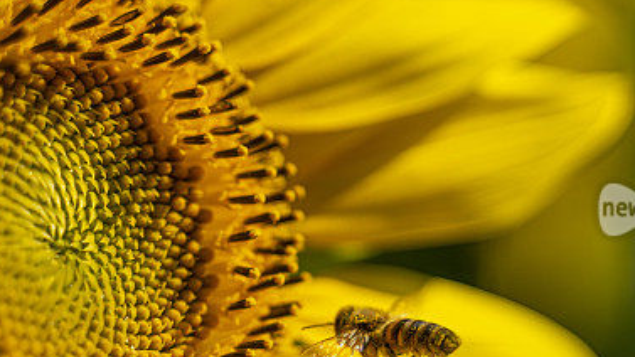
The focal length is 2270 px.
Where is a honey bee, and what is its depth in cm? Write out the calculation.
Location: (381, 341)
Edges: (307, 347), (460, 344)
Size in the image = sqrt((460 - 307)**2 + (347 - 344)**2) = 153 px
Physical size ~ 1.5 cm
Depth = focal length * physical size / size in the image = 2270 * 1.5 / 153 = 22.3 cm
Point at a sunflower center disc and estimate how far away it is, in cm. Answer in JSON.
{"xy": [9, 256], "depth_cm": 20.5}
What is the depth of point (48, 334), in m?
0.207
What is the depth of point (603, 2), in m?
0.259
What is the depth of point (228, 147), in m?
0.222
